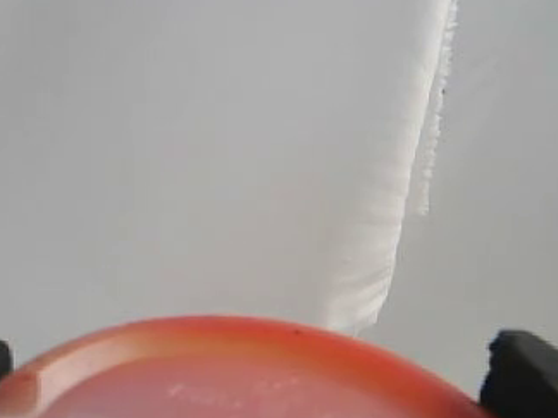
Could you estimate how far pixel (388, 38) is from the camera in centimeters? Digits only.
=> 41
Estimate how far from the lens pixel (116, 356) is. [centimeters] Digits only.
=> 10
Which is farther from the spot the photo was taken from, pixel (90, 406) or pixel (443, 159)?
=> pixel (443, 159)
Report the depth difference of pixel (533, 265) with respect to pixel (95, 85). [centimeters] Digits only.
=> 26
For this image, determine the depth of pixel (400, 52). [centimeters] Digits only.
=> 41
